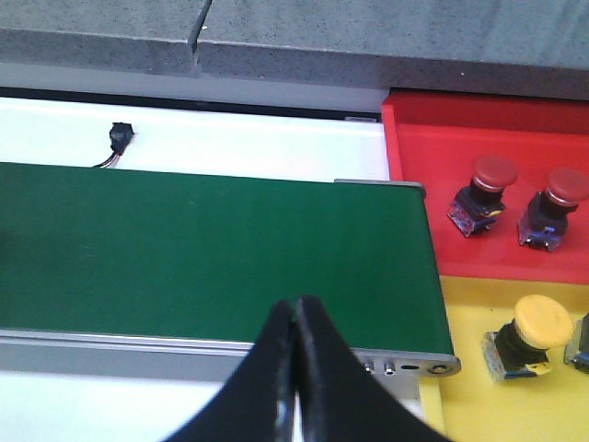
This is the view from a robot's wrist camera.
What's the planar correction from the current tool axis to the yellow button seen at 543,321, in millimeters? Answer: Shift 162 mm to the right and 104 mm down.
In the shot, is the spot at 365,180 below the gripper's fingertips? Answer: No.
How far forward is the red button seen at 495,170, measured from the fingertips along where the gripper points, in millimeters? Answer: 284 mm more.
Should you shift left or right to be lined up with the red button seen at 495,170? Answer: For the red button seen at 495,170, it's right.
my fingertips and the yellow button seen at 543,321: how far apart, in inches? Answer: roughly 9.9 in
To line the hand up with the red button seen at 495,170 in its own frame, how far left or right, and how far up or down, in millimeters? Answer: Aligning the claw with the red button seen at 495,170 in the gripper frame takes 171 mm to the right and 35 mm down.
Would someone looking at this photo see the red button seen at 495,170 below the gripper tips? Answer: No.
